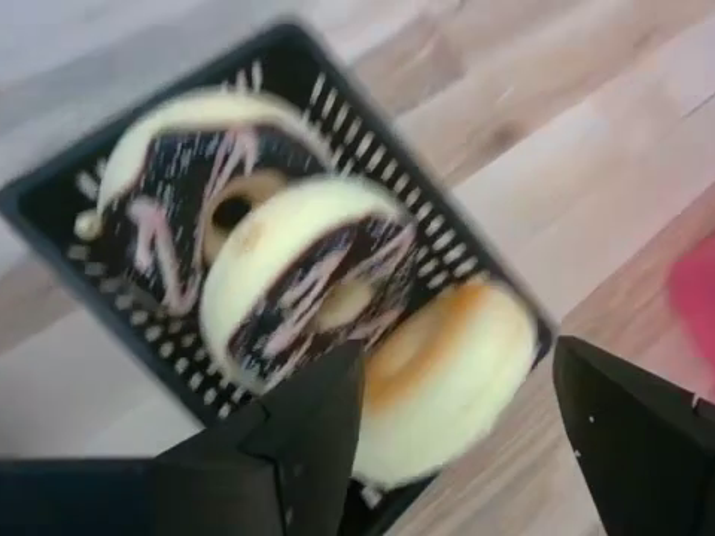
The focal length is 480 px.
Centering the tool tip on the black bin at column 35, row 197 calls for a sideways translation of 121mm to the left.
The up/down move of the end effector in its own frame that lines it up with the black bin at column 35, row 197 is 29mm up.
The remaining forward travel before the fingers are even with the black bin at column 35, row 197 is 39mm.
